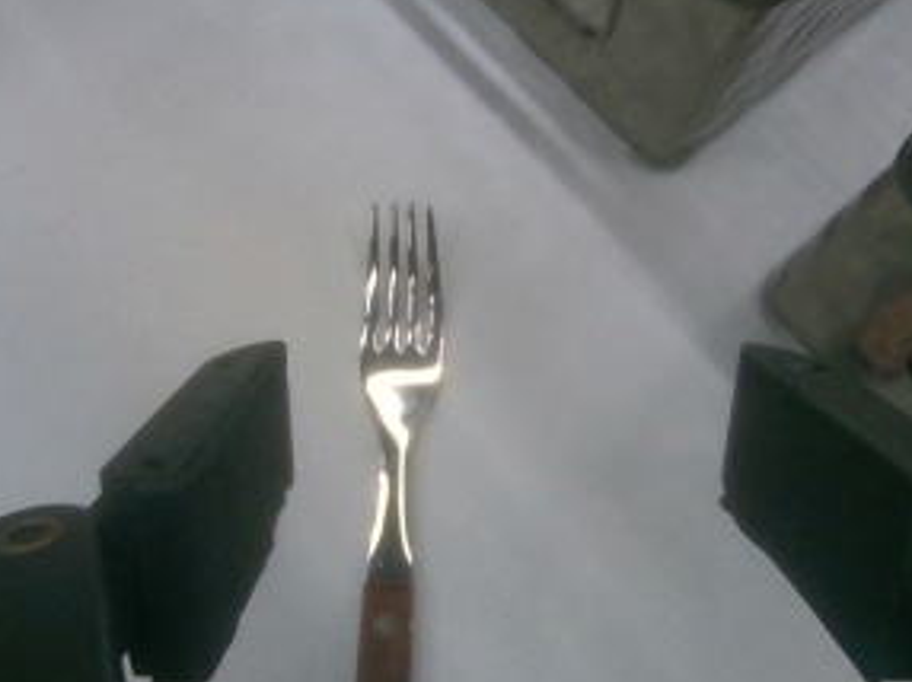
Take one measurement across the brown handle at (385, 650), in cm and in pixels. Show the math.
Real size ~ 1.3 cm
Edges: (358, 650), (409, 650)
Size in pixels = 409 - 358 = 51 px
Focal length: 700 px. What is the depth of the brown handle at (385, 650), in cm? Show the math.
Distance = focal length * real size / size in pixels = 700 * 1.3 / 51 = 17.8 cm
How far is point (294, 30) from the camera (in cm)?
23.9
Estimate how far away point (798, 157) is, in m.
0.220
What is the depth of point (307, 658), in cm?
18.8
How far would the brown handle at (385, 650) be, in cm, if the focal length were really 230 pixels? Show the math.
Distance = focal length * real size / size in pixels = 230 * 1.3 / 51 = 5.9 cm
